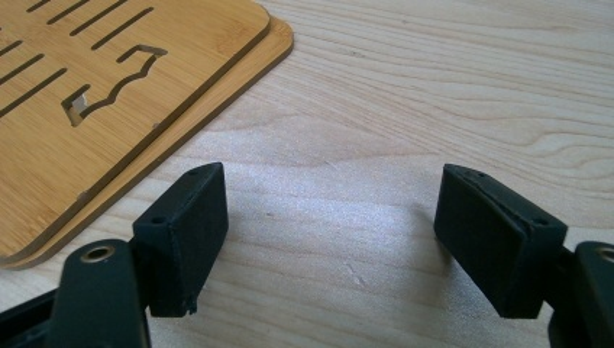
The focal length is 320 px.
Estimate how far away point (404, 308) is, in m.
0.092
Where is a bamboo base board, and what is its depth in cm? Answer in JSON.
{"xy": [274, 47], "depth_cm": 13.6}
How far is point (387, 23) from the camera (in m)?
0.150
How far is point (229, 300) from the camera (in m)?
0.092
